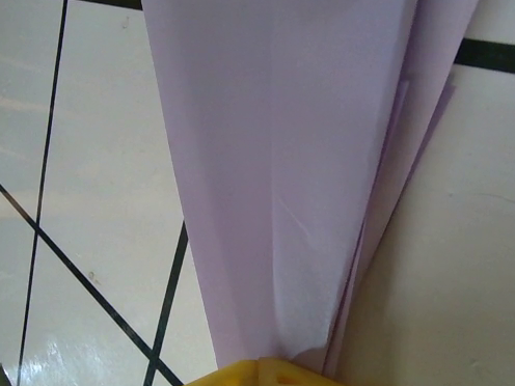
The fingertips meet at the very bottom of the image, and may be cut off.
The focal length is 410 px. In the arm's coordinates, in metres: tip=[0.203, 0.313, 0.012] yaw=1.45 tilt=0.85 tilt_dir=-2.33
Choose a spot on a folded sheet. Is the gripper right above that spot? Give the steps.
Folded sheet: at (280, 165)
Where the gripper would land: (270, 377)
Offset right in the image ≈ 0.007 m
Offset up in the image ≈ 0.048 m
Image right, in the arm's axes = (cos(yaw), sin(yaw)) = (cos(1.45), sin(1.45)) = (0.121, 0.993)
Image up, in the arm's axes = (-sin(yaw), cos(yaw)) = (-0.993, 0.121)
Move = offset right × image right + offset up × image up = 0.007 × (0.121, 0.993) + 0.048 × (-0.993, 0.121) = (-0.047, 0.013) m
New position = tip + move = (0.203, 0.313) + (-0.047, 0.013) = (0.156, 0.326) m
Length of the move = √((-0.047)² + 0.013²) = 0.049 m
Lined up (within 0.02 m)? 0.049 ≥ 0.02, so no
